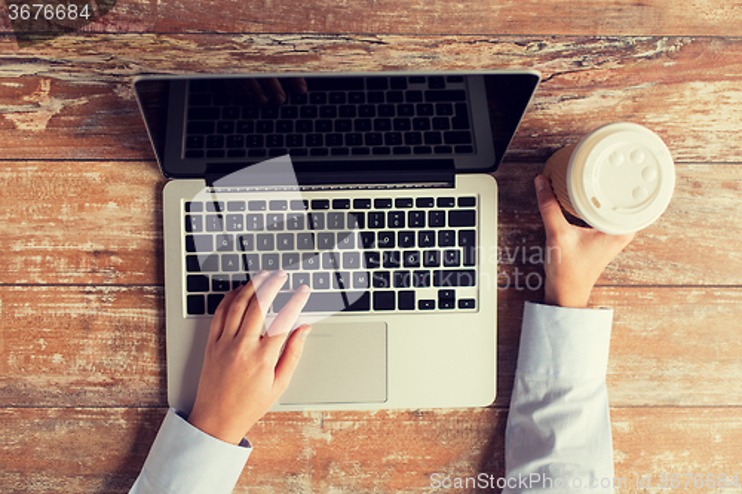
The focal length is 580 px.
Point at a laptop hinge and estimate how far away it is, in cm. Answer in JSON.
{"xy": [342, 174], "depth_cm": 51.0}
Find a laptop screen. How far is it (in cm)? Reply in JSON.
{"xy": [334, 119], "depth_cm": 48.4}
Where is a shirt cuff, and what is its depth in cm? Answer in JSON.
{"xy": [564, 341], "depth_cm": 54.0}
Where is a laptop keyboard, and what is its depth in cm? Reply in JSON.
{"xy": [337, 251], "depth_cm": 52.9}
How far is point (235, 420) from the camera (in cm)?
52.8
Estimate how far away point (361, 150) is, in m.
0.497
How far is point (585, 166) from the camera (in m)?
0.459
